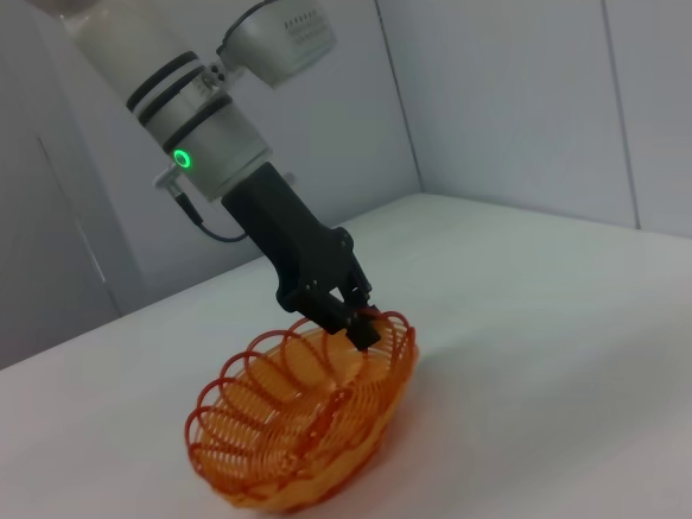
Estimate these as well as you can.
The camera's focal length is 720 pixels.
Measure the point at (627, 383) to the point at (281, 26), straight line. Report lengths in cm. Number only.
30.5
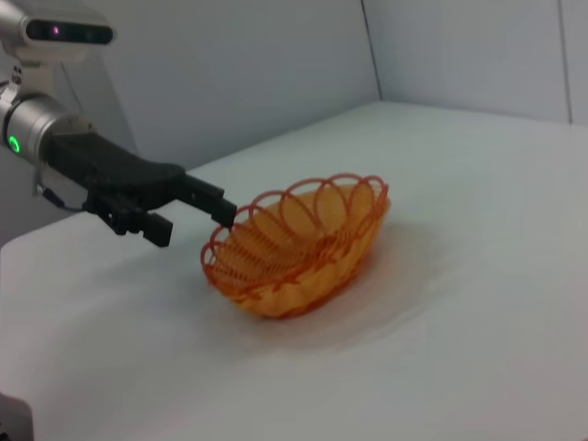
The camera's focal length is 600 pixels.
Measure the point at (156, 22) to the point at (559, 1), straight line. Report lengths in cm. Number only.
54.2
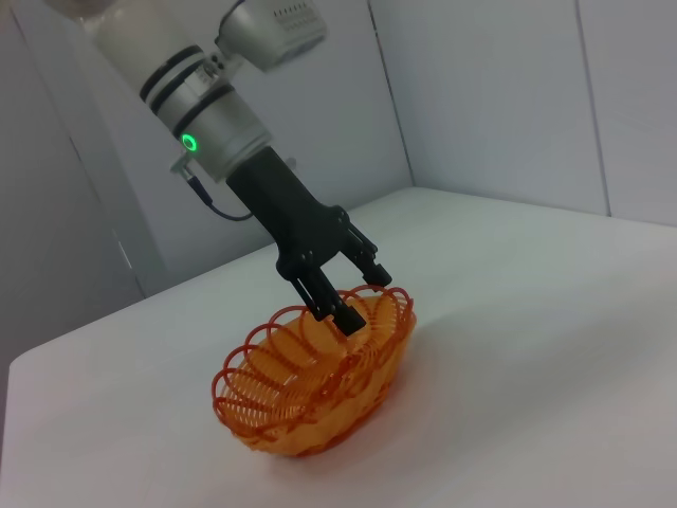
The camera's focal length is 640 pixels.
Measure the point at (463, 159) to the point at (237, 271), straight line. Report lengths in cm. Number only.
34.8
